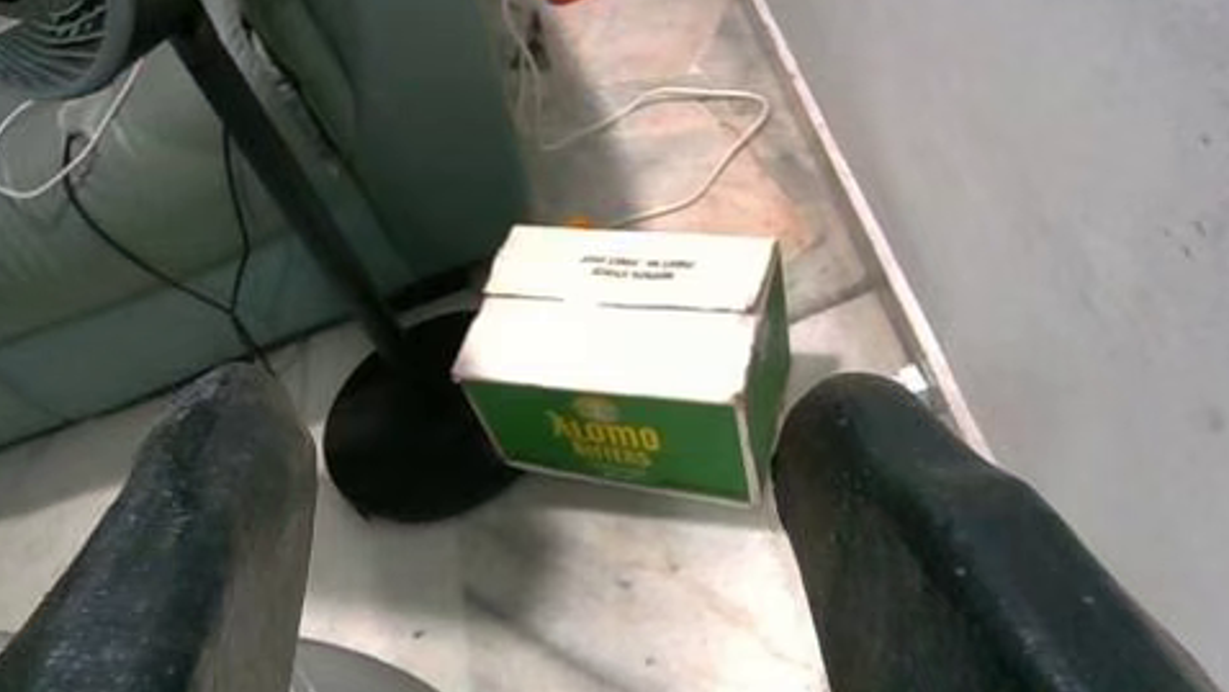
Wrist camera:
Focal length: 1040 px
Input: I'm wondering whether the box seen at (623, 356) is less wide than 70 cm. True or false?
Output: True
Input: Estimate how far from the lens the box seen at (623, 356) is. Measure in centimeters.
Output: I'd say 89.3 cm.
